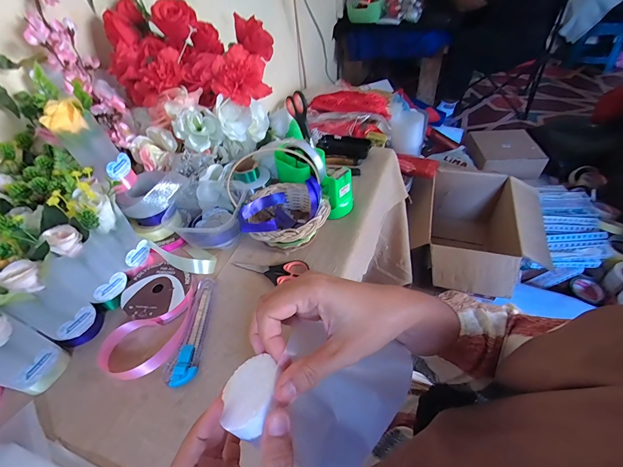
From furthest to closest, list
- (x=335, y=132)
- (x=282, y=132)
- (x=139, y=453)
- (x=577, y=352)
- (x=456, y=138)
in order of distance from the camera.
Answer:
(x=456, y=138) > (x=335, y=132) > (x=282, y=132) > (x=139, y=453) > (x=577, y=352)

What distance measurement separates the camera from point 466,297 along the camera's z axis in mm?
329

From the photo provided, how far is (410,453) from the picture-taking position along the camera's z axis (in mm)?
334

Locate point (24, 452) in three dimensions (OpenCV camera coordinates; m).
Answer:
(-0.301, 0.229, 0.320)

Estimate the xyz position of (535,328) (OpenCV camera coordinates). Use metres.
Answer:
(0.230, 0.097, 0.314)

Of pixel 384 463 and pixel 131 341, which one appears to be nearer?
pixel 384 463

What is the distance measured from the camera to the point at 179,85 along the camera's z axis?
50.8cm

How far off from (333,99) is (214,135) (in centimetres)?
64.1

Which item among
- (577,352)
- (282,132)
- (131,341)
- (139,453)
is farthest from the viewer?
(282,132)

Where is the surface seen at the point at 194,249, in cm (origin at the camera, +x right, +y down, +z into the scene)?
(-19.0, 2.6, 49.6)

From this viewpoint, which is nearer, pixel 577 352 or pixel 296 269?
pixel 577 352

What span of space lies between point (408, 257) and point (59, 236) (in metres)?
0.671

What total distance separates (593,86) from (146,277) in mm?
2193

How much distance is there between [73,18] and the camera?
1.633 ft

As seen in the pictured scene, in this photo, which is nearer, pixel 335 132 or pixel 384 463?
pixel 384 463

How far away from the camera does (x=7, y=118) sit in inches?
17.35

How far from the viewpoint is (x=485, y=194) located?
101.2 cm

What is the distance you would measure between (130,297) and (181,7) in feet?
1.519

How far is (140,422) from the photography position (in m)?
0.330

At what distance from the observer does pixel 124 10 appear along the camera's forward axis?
1.760 ft

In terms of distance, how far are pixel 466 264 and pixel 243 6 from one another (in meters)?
0.962

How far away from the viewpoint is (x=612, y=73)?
5.270ft

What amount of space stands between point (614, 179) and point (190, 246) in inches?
57.70
